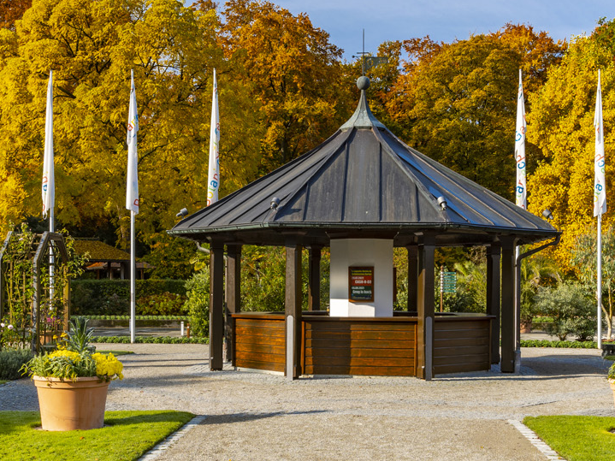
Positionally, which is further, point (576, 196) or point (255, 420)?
point (576, 196)

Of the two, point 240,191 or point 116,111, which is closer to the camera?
point 240,191

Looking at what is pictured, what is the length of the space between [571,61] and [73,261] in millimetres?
25085

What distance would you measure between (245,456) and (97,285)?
27.8 m

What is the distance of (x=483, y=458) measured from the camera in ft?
28.4

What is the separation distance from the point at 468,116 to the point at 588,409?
3071 centimetres

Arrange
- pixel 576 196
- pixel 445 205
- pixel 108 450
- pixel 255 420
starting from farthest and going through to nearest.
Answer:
pixel 576 196
pixel 445 205
pixel 255 420
pixel 108 450

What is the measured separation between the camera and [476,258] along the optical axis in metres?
32.5

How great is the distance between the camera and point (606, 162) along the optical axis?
34.1 metres

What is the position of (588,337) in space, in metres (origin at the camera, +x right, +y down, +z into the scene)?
(9.34, 3.56, 27.54)

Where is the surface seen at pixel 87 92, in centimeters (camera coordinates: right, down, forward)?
(-836, -519, 3317)

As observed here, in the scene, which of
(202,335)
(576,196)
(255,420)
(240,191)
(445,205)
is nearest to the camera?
(255,420)

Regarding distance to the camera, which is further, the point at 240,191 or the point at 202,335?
the point at 202,335

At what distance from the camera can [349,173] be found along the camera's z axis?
1870 centimetres

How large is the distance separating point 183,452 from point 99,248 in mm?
30008

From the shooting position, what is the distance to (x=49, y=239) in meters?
18.2

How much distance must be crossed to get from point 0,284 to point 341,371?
7889 mm

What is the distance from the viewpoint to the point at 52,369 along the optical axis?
10101 mm

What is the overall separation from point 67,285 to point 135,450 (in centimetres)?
997

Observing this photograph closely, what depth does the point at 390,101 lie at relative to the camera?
4428cm

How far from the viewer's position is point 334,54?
42.8 metres

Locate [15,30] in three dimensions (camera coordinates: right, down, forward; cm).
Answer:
(-1276, -870, 3851)

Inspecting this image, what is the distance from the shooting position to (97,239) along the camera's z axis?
3977cm
